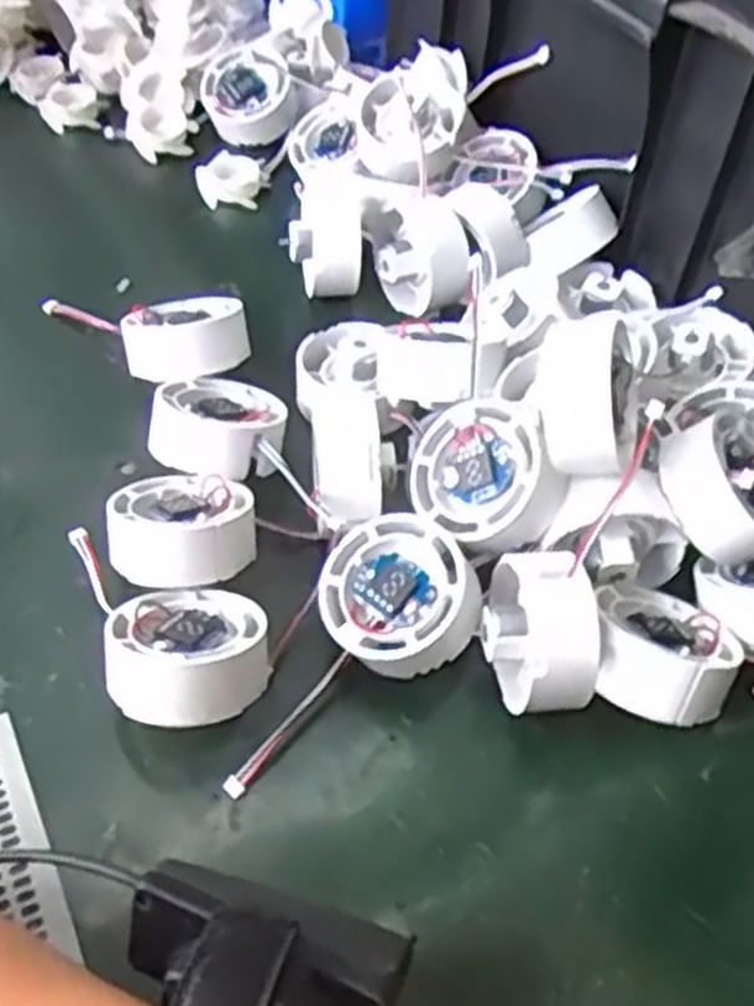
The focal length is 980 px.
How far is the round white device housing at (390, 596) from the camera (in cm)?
35.7
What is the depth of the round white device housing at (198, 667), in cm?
33.5
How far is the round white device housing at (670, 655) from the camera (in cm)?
34.5
